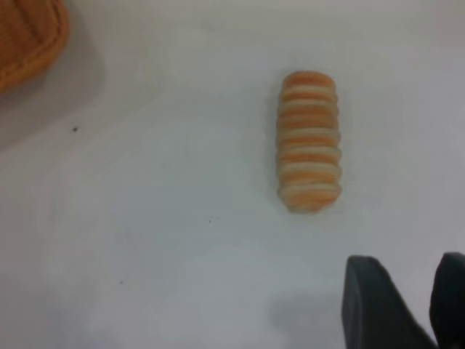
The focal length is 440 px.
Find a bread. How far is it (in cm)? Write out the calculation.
Pixel: (309, 142)
Opposite edges: (309, 71), (309, 211)
Size in the image = 211 - 71 = 140 px
Actual size ≈ 14.2 cm
Distance = focal length * actual size / size in the image = 440 * 14.2 / 140 = 44.6 cm
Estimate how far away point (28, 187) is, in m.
0.46
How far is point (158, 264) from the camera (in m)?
0.43
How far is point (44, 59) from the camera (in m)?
0.44
